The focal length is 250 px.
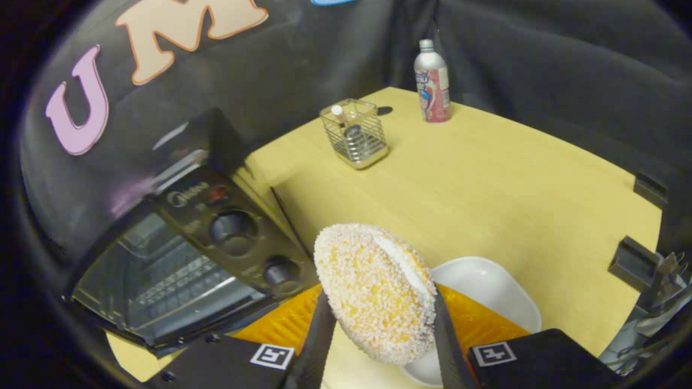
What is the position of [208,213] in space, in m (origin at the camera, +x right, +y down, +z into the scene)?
(-0.088, 0.014, 0.140)

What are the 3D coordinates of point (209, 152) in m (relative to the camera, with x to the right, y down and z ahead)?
(-0.088, -0.030, 0.138)

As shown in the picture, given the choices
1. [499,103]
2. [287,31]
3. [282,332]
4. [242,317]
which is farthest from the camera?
[499,103]

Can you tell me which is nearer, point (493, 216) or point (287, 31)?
point (493, 216)

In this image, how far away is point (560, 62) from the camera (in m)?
0.375

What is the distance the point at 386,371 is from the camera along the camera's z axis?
160mm

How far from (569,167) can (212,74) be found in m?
0.750

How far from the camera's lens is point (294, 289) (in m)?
0.219

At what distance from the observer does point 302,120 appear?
653mm

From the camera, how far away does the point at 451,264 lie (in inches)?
8.31

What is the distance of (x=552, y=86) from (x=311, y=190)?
72.1 centimetres

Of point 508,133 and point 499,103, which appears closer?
point 508,133

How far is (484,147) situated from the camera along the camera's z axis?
1.103 ft

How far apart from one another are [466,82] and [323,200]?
73.2 cm

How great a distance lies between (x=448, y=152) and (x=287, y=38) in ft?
1.670

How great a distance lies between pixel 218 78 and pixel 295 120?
26.0 centimetres

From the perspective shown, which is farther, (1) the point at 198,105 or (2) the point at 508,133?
(1) the point at 198,105

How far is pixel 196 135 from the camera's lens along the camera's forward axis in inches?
7.09

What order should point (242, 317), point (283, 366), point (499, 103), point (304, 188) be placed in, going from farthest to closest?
point (499, 103) > point (304, 188) > point (242, 317) > point (283, 366)

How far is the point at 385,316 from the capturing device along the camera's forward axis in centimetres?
9.9

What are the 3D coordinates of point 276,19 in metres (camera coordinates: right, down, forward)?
(-0.198, -0.486, 0.442)

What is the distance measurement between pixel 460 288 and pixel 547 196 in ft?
0.603

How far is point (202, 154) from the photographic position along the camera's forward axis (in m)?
0.135
